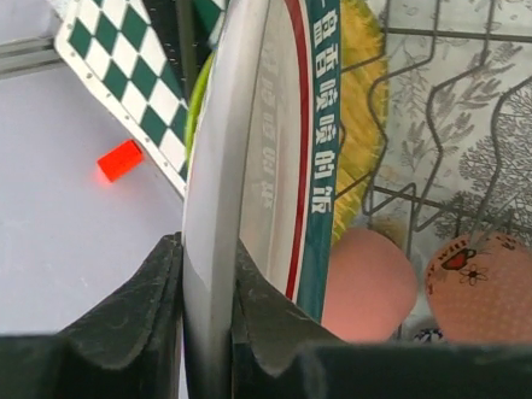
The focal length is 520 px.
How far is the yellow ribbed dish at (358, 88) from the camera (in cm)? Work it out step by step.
Physical size ≈ 14.2 cm
Edges: (358, 213), (366, 1)
Apparent size = √((366 - 358)² + (213 - 1)²) = 212 px
Distance = focal length × physical size / apparent size = 520 × 14.2 / 212 = 34.8 cm
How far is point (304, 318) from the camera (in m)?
0.084
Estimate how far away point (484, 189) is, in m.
0.333
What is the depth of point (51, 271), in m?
0.543
